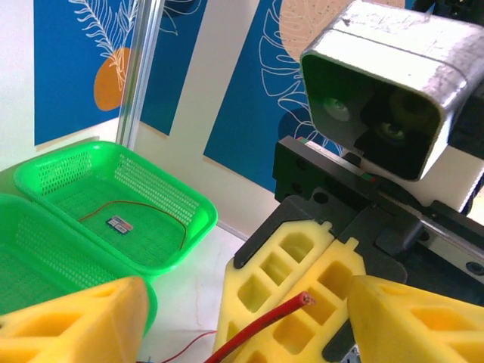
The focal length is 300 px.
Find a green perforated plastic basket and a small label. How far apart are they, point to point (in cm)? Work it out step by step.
Green perforated plastic basket: at (76, 181), depth ≈ 71.2 cm
Small label: at (116, 222), depth ≈ 67.3 cm
Gap across the image ≈ 14.8 cm
Depth gap = 71.2 - 67.3 = 3.9 cm
Straight-line distance = √(gap across the image² + depth gap²) = √(14.8² + 3.9²) = 15.3 cm
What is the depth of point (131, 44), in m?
0.707
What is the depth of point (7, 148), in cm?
54.3
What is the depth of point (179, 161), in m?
0.852
